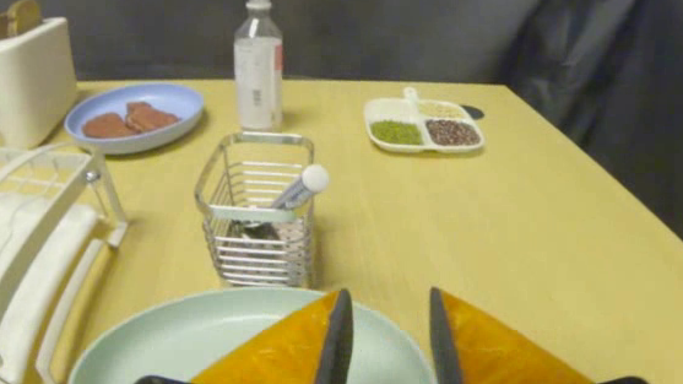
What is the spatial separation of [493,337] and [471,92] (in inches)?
27.90

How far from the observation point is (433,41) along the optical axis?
763mm

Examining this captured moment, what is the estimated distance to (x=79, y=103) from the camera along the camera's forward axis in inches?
20.89

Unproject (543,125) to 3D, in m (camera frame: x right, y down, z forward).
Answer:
(0.343, -0.124, 0.614)

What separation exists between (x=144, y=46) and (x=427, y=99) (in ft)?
2.023

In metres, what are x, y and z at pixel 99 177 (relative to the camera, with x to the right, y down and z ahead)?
(-0.215, -0.006, 0.310)

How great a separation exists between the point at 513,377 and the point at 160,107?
0.622 metres

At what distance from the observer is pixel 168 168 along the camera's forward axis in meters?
0.463

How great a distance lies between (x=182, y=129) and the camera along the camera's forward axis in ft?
1.665

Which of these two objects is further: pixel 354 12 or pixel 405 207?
pixel 354 12

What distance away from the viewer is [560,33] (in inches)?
29.44

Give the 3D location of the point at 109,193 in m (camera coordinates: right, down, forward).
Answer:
(-0.216, 0.009, 0.331)

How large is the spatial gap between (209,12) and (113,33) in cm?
23.9

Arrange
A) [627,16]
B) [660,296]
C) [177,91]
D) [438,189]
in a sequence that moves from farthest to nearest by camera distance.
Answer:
[627,16], [177,91], [438,189], [660,296]

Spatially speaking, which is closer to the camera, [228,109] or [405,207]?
[405,207]

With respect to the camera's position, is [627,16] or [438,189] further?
[627,16]

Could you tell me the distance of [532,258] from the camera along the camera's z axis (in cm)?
36.0

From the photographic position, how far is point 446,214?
41.5cm

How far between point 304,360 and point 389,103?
553 mm

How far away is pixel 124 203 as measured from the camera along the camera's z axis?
1.307ft

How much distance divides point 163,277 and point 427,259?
0.773 ft

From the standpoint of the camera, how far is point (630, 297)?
0.301 meters

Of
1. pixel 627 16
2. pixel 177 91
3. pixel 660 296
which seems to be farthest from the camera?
pixel 627 16
